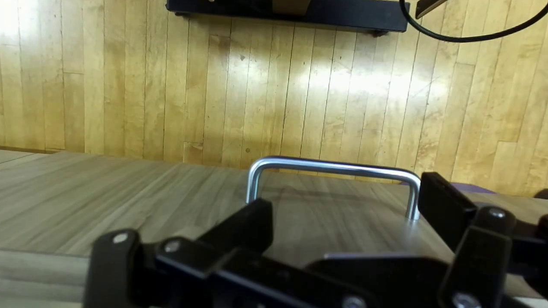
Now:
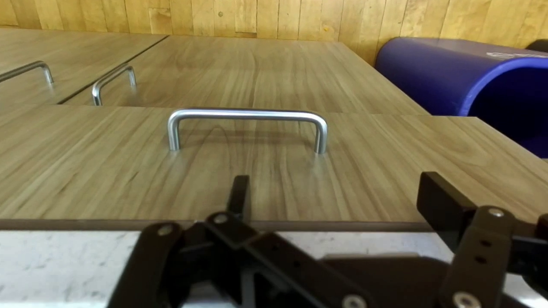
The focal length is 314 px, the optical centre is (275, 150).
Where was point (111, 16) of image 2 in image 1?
[149, 146]
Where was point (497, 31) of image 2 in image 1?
[505, 178]
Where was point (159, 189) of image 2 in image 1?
out of view
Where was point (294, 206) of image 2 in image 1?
out of view
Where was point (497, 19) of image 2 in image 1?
[503, 168]
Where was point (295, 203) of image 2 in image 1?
out of view
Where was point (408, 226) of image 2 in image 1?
out of view
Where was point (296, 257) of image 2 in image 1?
on the gripper
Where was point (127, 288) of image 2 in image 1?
on the gripper
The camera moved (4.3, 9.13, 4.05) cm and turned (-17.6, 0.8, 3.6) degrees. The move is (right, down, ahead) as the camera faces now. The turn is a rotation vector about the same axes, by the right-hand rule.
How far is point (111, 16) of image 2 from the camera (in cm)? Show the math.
Match in image 1: (149, 146)
Lens distortion: small
With the camera's turn undone = (149, 146) rotated by (17.6, -0.8, -3.6) degrees = (134, 55)
Shift in y = 55 - 16 = 39 px
Pixels from centre = 55 - 150 = -95 px
Depth = (focal length · move down - pixels from centre · move ahead) / shift = (314 · 9.13 - (-95) · 4.05) / 39 = (2866.82 - (-384.75)) / 39 = 3251.57 / 39 = 83.4 cm
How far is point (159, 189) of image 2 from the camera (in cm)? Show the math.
Match in image 1: out of view, so can't triangulate
Estimated depth ≈ 18.0 cm
